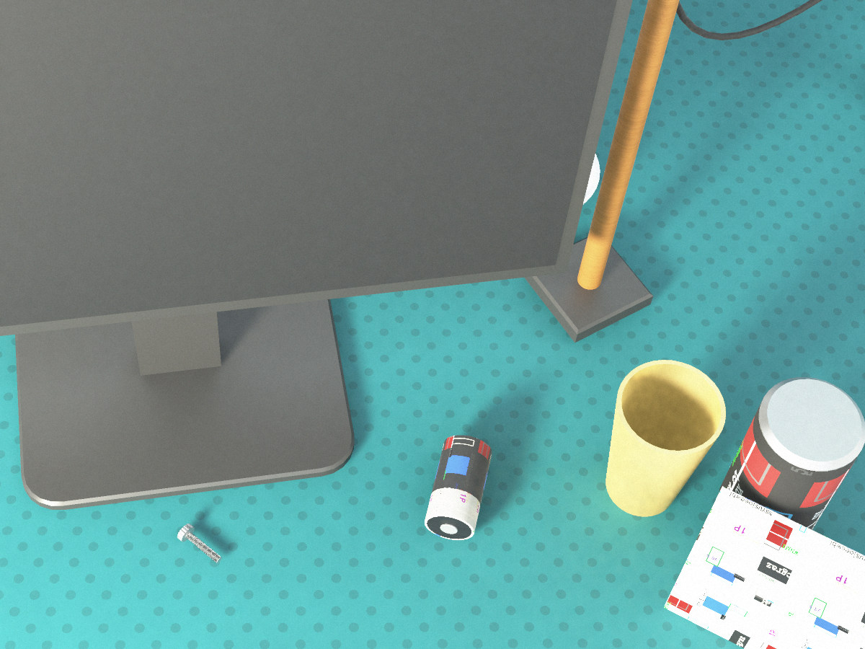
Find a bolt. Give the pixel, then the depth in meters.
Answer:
(189, 536), 0.991 meters

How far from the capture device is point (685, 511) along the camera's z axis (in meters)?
1.035

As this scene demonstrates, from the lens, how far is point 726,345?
111.2 cm

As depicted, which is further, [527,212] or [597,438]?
[597,438]

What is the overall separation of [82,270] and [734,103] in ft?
1.877

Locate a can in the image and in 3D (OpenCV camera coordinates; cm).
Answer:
(798, 448), at (22.0, 7.5, 92.6)

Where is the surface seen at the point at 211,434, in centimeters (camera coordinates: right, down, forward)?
(-14.8, 7.4, 103.1)

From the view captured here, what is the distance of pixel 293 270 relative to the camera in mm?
965

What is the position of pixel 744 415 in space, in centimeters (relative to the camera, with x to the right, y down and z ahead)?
(21.9, 6.4, 108.0)

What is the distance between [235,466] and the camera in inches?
40.11

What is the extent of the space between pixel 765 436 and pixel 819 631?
0.393 ft

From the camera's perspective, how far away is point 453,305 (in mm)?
1115

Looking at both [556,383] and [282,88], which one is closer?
[282,88]

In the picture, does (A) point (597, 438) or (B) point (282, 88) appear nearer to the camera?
(B) point (282, 88)

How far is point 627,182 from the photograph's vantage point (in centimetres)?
101.5

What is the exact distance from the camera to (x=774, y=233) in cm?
117.2

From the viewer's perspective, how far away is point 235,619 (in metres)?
0.971

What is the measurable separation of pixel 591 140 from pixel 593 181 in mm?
245

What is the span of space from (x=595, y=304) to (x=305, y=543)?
27.3 cm
